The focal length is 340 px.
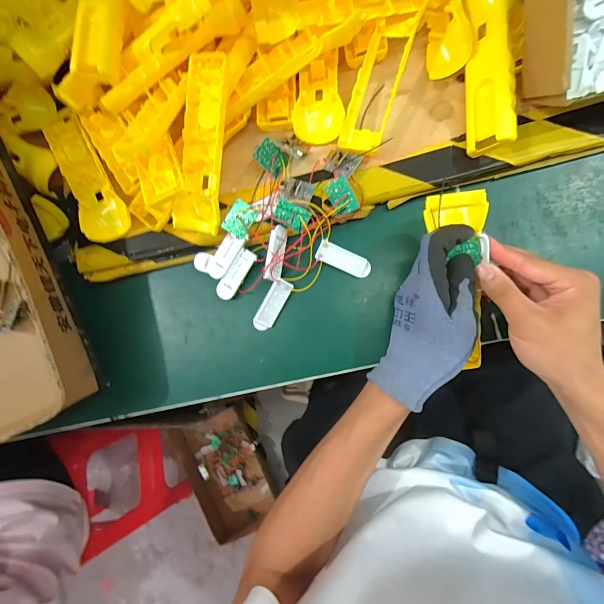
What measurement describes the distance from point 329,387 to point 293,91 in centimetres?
39.0

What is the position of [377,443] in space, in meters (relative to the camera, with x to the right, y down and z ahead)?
(0.068, 0.128, 0.310)

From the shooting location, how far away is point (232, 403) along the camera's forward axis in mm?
684

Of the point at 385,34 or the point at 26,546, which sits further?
the point at 26,546

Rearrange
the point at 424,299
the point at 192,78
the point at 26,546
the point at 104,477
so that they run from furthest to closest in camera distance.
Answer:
the point at 104,477, the point at 26,546, the point at 192,78, the point at 424,299

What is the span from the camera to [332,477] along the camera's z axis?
1.021ft

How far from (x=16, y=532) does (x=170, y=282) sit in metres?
0.52

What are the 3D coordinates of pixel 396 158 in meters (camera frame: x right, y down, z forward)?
(0.097, -0.147, 0.349)

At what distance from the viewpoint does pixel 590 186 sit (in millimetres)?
336

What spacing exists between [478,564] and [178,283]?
397 millimetres

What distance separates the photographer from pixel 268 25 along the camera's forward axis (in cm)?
32.6

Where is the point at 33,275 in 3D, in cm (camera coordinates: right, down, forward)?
(-25.5, -2.5, 32.4)

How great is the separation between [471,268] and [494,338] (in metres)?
0.10

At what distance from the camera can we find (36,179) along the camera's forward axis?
15.60 inches

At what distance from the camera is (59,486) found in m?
0.60

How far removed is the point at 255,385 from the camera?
0.37 meters

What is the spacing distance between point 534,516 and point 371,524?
18.6 centimetres

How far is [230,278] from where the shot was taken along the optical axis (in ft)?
1.20

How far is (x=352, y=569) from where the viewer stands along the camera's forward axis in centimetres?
27.5

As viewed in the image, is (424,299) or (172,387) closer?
(424,299)

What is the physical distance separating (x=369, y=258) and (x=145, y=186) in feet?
0.78

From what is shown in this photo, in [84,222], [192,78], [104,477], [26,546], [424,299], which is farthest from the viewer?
[104,477]
